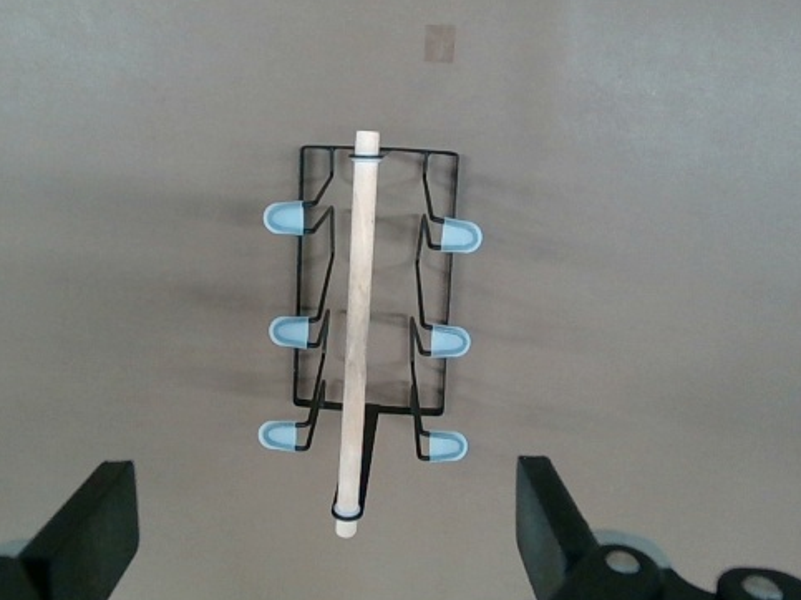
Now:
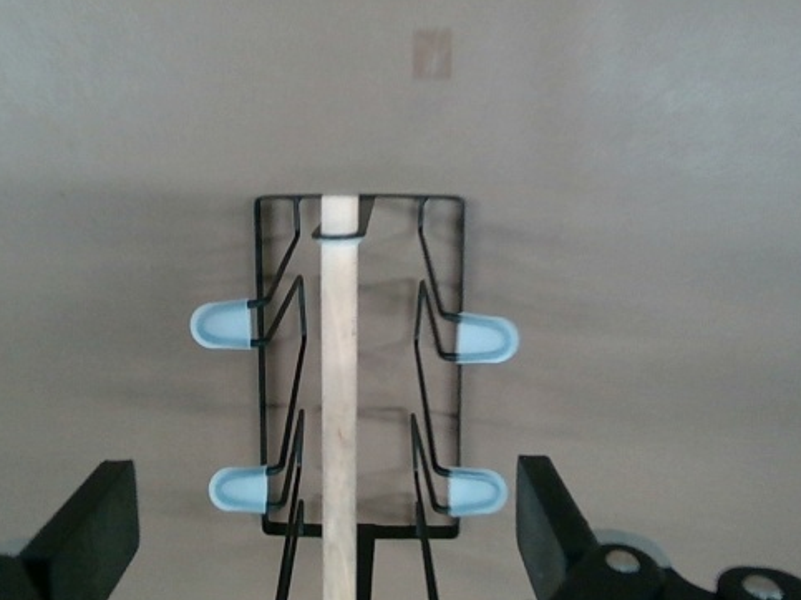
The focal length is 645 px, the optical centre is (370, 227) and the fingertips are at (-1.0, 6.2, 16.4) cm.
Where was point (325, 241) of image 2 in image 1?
[357, 159]
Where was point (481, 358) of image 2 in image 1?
[458, 249]
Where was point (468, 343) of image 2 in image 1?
[448, 238]
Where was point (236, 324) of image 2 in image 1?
[294, 217]
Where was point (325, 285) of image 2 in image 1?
[355, 191]
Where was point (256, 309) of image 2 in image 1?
[307, 209]
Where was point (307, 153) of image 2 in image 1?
[341, 115]
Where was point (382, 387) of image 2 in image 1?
[389, 297]
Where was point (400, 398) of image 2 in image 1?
[403, 306]
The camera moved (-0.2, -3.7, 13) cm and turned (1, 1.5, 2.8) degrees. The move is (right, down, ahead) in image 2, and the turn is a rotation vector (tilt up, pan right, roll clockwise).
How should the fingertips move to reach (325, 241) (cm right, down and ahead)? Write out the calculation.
Same point in image 1: (357, 159)
Lens distortion: small
Without the rotation = (357, 159) rotated by (-1, -1.5, -2.8) degrees = (337, 171)
Shift in y = 171 - 241 = -70 px
Pixels from centre = 171 - 227 = -56 px
Depth = (focal length * move down - pixels from centre * move ahead) / shift = (645 * (-3.7) - (-56) * 13) / (-70) = (-2386.5 - (-728)) / (-70) = -1658.5 / (-70) = 23.7 cm
Right of the camera = (x - centre x) * depth / focal length = (325 - 370) * 23.7 / 645 = -1.7 cm
Down from the camera = (y - centre y) * depth / focal length = (241 - 227) * 23.7 / 645 = 0.5 cm
Offset = (right, down, depth) - fingertips = (-1.7, 0.5, 23.7) - (-1.0, 6.2, 16.4) = (-0.7, -5.7, 7.3) cm
Would the fingertips close on that exact spot? no
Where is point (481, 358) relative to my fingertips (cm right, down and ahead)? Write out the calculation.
Same point in image 1: (458, 249)
Lens distortion: small
Without the rotation = (458, 249) rotated by (-1, -1.5, -2.8) degrees = (442, 256)
Shift in y = 256 - 358 = -102 px
Pixels from centre = 256 - 227 = 29 px
Depth = (focal length * move down - pixels from centre * move ahead) / shift = (645 * (-3.7) - 29 * 13) / (-102) = (-2386.5 - 377) / (-102) = -2763.5 / (-102) = 27.1 cm
Right of the camera = (x - centre x) * depth / focal length = (481 - 370) * 27.1 / 645 = 4.7 cm
Down from the camera = (y - centre y) * depth / focal length = (358 - 227) * 27.1 / 645 = 5.5 cm
Offset = (right, down, depth) - fingertips = (4.7, 5.5, 27.1) - (-1.0, 6.2, 16.4) = (5.7, -0.7, 10.7) cm
Would the fingertips close on that exact spot? no
